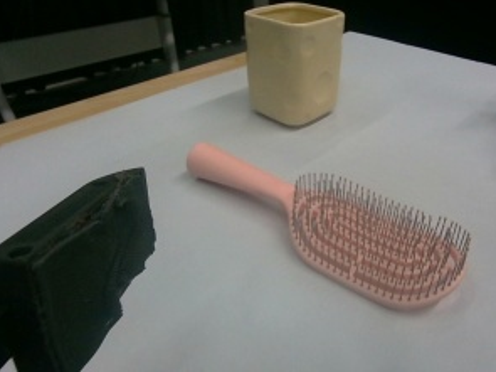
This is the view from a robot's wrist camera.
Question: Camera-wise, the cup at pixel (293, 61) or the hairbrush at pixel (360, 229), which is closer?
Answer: Should be the hairbrush.

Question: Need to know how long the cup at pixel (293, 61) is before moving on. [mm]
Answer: I'd put the cup at pixel (293, 61) at 142 millimeters.

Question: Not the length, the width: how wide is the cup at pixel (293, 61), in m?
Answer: Just about 0.098 meters.

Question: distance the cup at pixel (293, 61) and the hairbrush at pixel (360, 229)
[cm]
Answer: It's about 17.8 centimeters.

